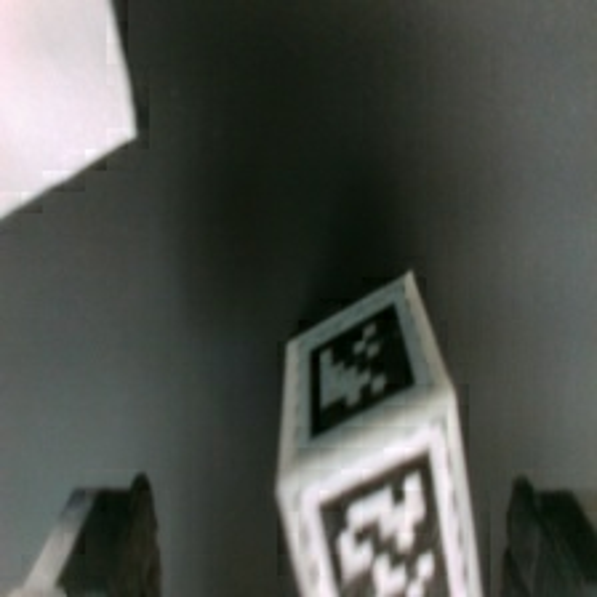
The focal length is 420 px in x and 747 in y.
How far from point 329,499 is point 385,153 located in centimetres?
4.3

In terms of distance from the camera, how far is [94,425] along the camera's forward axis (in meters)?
0.105

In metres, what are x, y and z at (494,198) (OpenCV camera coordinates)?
(0.042, -0.012, 0.093)

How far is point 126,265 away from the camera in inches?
3.79

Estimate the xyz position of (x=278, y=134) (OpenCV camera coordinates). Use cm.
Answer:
(-0.5, -1.9, 9.0)

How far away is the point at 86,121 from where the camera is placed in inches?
3.48

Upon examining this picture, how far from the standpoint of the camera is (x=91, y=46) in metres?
0.085

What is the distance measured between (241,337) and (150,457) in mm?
31

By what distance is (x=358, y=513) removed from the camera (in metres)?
0.074

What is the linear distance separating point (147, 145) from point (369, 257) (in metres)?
0.050

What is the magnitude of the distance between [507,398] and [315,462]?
0.188ft

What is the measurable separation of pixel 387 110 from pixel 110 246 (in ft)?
0.209

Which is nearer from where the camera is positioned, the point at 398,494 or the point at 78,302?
the point at 398,494

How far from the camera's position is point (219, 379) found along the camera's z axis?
103 mm

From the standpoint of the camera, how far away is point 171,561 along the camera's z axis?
0.376 ft

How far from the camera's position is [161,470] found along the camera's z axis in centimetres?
10.8

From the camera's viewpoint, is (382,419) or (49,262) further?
(49,262)

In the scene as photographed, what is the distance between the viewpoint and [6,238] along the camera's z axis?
0.095 meters

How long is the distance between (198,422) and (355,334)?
4.2cm

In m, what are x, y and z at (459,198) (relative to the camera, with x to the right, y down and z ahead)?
(0.035, -0.012, 0.093)
